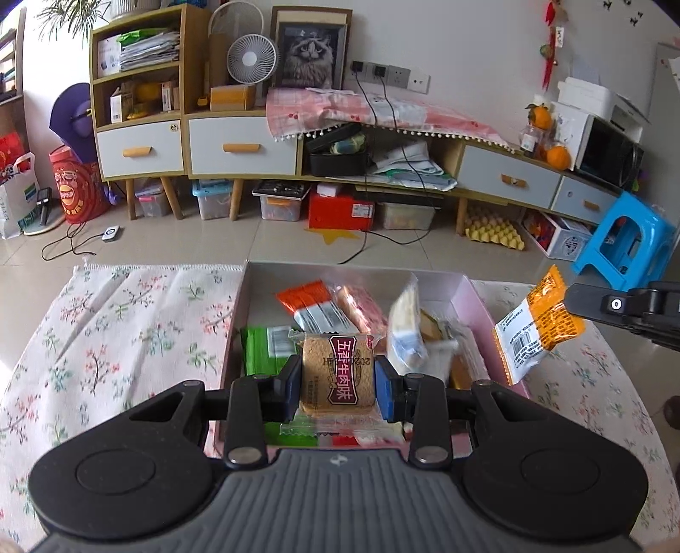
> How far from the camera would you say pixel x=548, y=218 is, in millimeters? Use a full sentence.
Looking through the camera, pixel x=548, y=218 is about 1129 millimeters away.
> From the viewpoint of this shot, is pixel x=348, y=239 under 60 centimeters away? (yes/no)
No
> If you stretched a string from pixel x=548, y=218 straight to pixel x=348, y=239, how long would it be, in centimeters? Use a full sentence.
The distance of pixel x=548, y=218 from pixel x=348, y=239 is about 89.7 centimeters.
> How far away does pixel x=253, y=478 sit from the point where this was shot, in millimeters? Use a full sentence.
Pixel x=253, y=478 lies at roughly 52 millimeters from the camera.
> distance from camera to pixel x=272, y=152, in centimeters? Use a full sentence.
The depth of pixel x=272, y=152 is 89.2 centimeters.
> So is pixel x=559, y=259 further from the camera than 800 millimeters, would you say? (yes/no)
Yes
